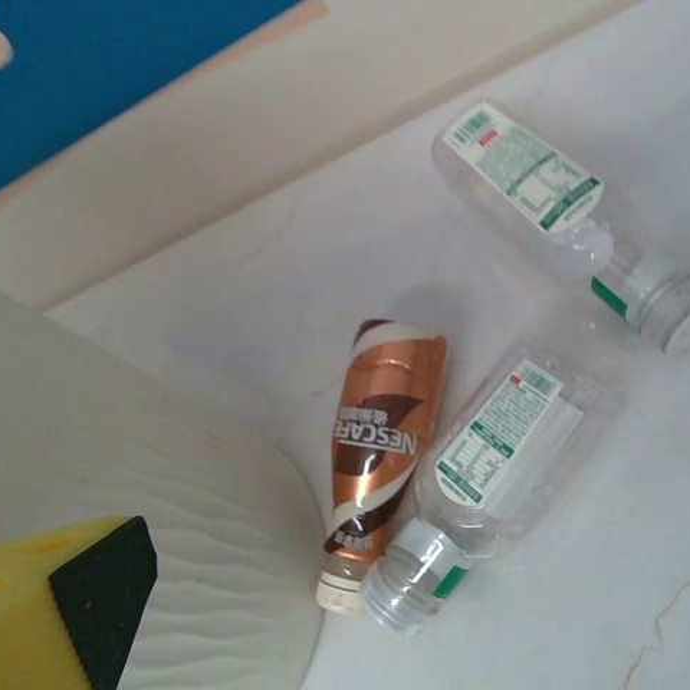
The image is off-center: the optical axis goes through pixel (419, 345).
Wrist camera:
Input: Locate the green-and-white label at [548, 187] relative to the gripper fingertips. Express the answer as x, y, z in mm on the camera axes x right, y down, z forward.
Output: (71, -123, 225)
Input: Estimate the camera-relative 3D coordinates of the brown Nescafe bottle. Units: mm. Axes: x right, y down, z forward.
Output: (-16, 25, 318)
